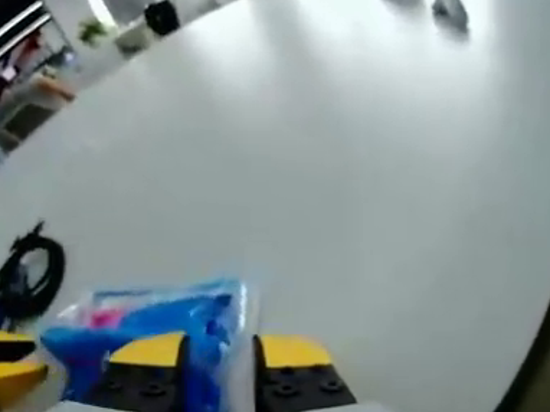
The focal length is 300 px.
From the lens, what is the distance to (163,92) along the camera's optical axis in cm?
48.7

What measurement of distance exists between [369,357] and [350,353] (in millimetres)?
10

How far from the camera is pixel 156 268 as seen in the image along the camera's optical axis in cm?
21.6

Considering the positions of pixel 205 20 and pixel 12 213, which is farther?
pixel 205 20

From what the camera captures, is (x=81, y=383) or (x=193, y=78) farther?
(x=193, y=78)

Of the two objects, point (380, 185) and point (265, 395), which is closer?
point (265, 395)

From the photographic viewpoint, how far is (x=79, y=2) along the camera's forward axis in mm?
3542

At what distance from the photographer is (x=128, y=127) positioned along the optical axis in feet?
1.417

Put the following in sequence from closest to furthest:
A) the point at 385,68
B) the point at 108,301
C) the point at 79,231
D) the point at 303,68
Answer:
the point at 108,301
the point at 79,231
the point at 385,68
the point at 303,68

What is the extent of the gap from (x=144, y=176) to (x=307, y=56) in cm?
27.7

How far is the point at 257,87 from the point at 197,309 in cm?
30.4

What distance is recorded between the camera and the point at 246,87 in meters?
0.385

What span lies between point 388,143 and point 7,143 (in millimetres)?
2124

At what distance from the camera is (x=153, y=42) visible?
3176 millimetres

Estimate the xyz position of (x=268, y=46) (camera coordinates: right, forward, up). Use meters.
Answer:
(-0.002, 0.477, 0.273)

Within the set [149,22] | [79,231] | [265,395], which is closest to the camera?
[265,395]

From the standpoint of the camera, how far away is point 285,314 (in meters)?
0.166

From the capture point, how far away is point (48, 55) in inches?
149.65

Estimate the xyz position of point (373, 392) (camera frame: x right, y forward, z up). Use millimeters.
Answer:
(52, 123, -89)

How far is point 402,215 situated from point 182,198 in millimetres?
185

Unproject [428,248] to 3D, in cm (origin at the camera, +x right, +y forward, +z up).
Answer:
(9.3, 16.6, -2.5)

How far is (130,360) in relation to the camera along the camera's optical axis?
3.12 inches

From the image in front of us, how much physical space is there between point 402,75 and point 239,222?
241mm
